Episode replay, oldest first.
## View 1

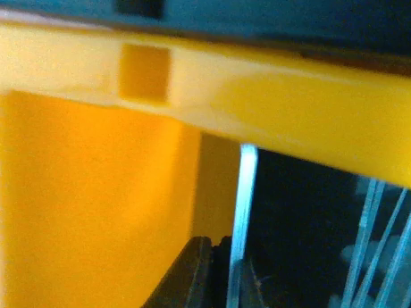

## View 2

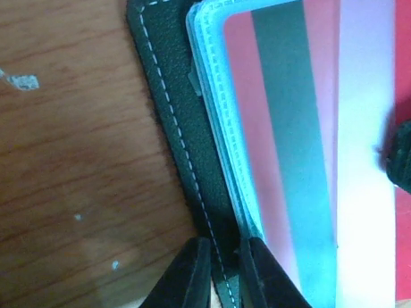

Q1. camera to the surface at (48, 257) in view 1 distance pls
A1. Roughly 0.069m

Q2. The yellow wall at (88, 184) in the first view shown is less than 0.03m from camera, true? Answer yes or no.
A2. No

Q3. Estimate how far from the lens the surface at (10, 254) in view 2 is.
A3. Roughly 0.084m

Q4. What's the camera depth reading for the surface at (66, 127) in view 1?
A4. Roughly 0.063m

